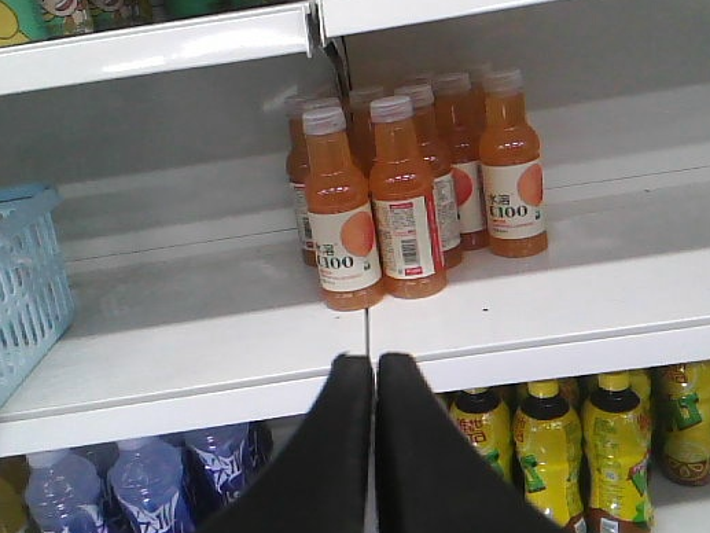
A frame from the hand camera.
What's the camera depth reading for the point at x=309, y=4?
It's 46.7 cm away.
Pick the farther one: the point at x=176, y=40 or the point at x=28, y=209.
I'd go with the point at x=28, y=209.
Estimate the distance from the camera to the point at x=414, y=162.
It's roughly 64.0 cm from the lens.
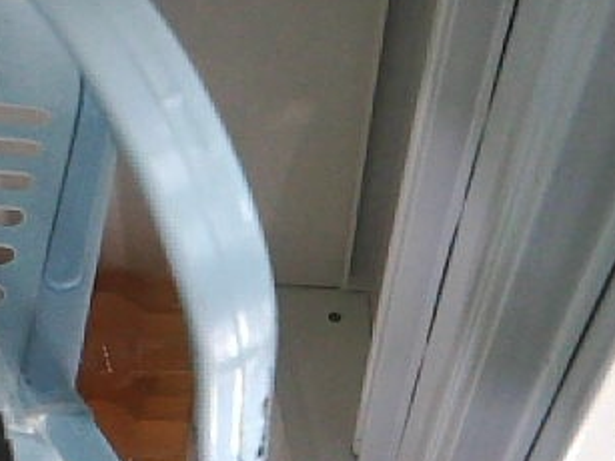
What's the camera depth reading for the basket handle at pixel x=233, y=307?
It's 12.4 cm away.
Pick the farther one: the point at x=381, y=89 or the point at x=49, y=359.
I'd go with the point at x=381, y=89.
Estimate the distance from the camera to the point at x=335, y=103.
It's roughly 60.8 cm from the lens.
